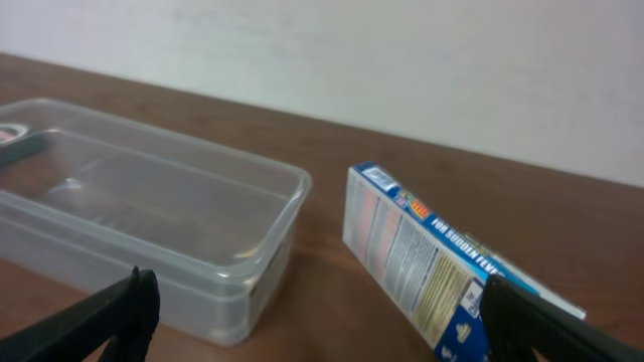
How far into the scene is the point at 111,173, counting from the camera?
36.7 cm

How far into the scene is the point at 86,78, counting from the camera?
65.2 cm

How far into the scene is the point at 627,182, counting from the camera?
55.5 cm

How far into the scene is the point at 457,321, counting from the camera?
23.3 cm

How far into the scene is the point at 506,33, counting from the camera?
48.4 cm

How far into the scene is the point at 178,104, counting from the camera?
60.2 cm

